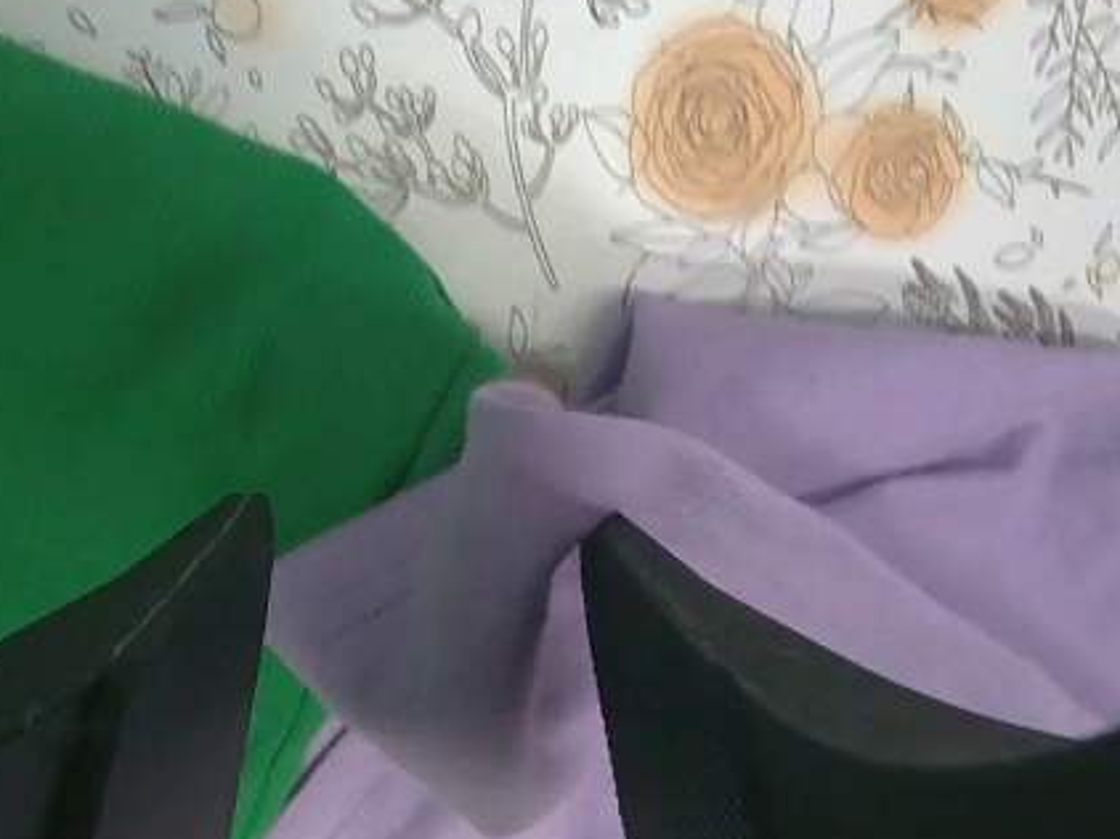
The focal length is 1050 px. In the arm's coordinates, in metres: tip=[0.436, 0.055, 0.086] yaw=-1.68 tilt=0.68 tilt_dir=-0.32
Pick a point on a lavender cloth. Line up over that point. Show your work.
Lavender cloth: pixel (1041, 537)
Spot straight below the gripper: (408, 504)
Error right in the image ≈ 0.149 m
Error up in the image ≈ -0.030 m
Image right, in the arm's axes = (cos(yaw), sin(yaw)) = (cos(-1.68), sin(-1.68)) = (-0.109, -0.994)
Image up, in the arm's axes = (-sin(yaw), cos(yaw)) = (0.994, -0.109)
Move = error right × image right + error up × image up = 0.149 × (-0.109, -0.994) + (-0.030) × (0.994, -0.109) = (-0.046, -0.145) m
Goal = tip + move = (0.436, 0.055) + (-0.046, -0.145) = (0.390, -0.090) m
Length of the move = √((-0.046)² + (-0.145)²) = 0.152 m
Lined up before moving (within 0.02 m)? 0.152 ≥ 0.02, so no
